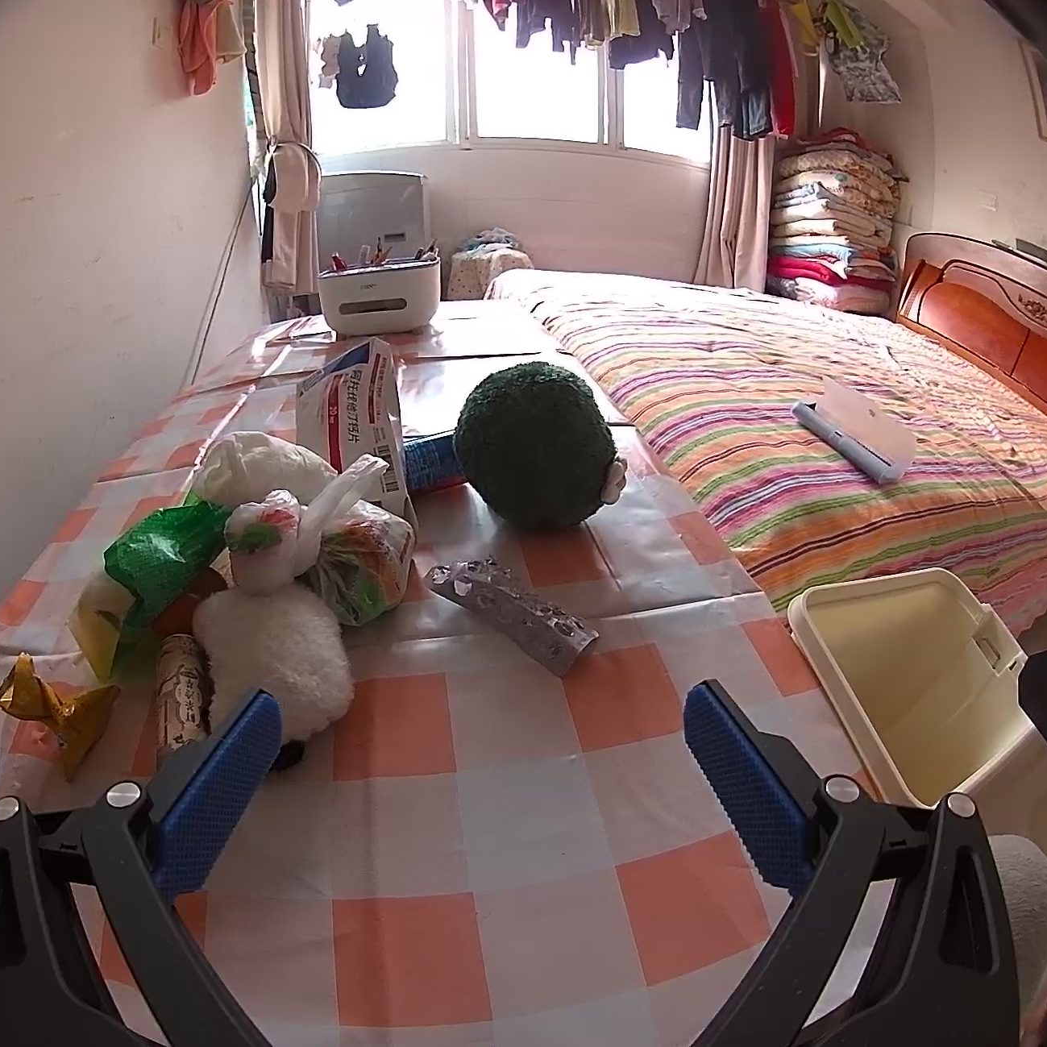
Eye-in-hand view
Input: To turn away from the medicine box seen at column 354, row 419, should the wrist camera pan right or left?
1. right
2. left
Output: 1.
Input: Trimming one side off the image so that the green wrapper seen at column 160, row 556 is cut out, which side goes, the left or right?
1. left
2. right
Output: 1.
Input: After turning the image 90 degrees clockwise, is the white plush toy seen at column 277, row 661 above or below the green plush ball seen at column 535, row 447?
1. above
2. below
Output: 1.
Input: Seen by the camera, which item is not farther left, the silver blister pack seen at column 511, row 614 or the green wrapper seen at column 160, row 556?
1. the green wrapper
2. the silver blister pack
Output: 2.
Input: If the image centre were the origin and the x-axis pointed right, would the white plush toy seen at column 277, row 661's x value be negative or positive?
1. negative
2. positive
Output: 1.
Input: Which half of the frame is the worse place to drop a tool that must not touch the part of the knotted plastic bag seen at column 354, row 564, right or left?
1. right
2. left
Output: 2.
